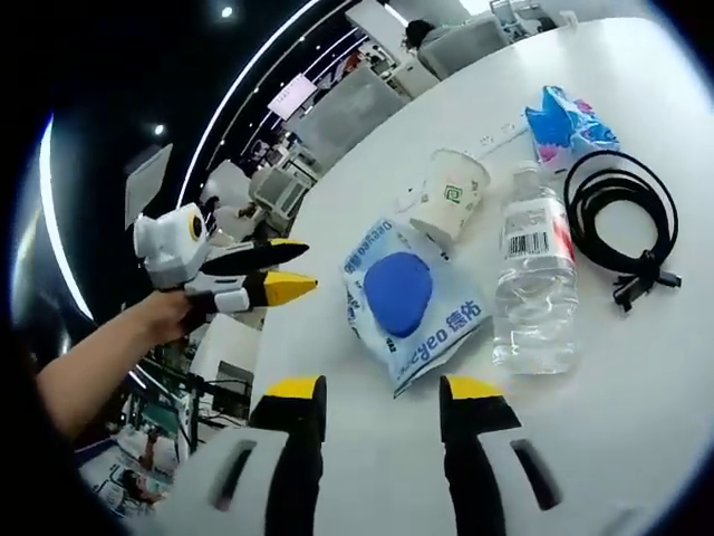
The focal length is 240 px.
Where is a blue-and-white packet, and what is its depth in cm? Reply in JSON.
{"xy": [454, 313], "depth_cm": 18.6}
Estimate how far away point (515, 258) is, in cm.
13.5
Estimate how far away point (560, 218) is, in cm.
12.3
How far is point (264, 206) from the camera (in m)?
2.746
